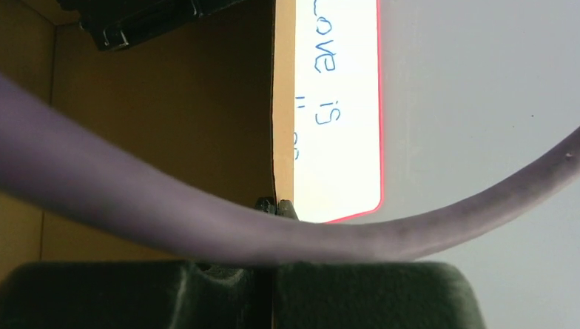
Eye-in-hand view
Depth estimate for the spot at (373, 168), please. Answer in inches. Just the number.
22.9
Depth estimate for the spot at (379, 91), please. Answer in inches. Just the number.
22.5
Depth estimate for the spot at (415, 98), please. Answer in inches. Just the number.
22.3
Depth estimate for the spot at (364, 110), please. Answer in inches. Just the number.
21.9
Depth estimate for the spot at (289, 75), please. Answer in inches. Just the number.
6.8
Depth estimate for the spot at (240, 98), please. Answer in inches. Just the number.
7.4
